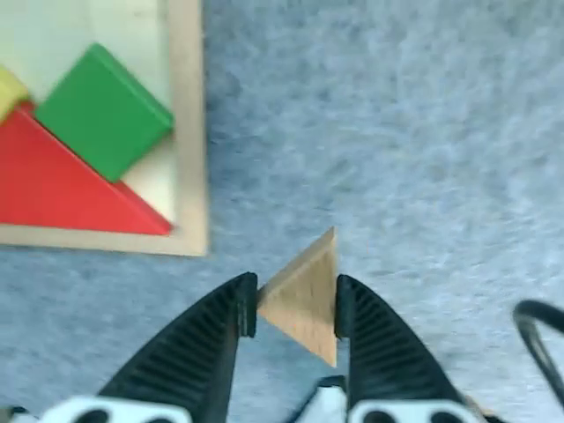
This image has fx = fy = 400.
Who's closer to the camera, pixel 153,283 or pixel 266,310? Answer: pixel 266,310
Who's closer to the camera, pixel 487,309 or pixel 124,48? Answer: pixel 124,48
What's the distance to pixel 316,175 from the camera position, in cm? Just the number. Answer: 16.1
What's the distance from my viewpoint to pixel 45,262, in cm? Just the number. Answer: 17.9
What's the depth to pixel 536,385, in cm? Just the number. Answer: 21.9
